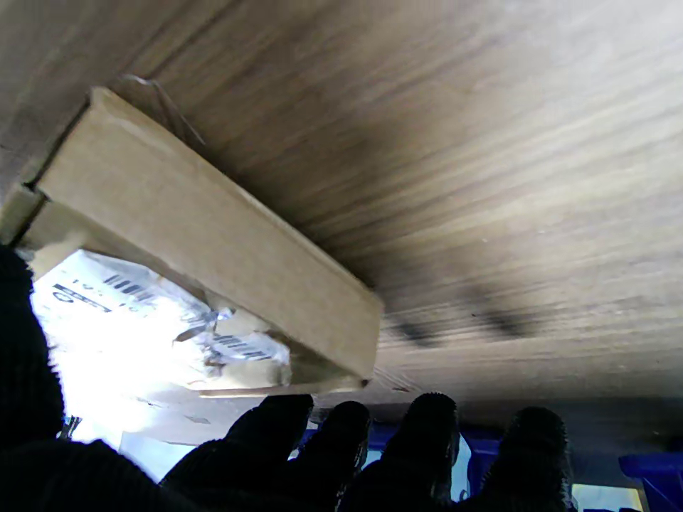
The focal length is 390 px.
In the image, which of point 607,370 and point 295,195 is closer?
point 295,195

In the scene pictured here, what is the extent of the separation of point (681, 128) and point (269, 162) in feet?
0.28

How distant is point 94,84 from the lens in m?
0.09

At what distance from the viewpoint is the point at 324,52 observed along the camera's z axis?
0.08 metres

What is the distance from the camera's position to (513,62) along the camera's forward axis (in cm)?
7.5

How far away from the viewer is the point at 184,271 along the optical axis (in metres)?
0.08

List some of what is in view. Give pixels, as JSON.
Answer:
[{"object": "box", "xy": [203, 242]}]

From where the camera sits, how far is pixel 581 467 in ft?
1.09

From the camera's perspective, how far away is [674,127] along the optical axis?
0.08m

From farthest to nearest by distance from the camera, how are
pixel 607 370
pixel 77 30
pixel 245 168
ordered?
1. pixel 607 370
2. pixel 245 168
3. pixel 77 30

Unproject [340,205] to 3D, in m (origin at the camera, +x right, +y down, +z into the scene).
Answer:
(-0.001, -0.014, 0.112)

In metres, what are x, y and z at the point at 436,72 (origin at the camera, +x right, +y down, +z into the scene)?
(0.018, -0.035, 0.077)

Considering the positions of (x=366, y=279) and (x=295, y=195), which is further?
(x=366, y=279)

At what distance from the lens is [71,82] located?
8.6cm

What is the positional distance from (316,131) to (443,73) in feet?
0.10

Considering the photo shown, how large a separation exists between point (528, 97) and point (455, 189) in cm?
2.7

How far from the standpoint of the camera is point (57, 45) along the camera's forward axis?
3.09 inches

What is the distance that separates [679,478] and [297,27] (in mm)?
290
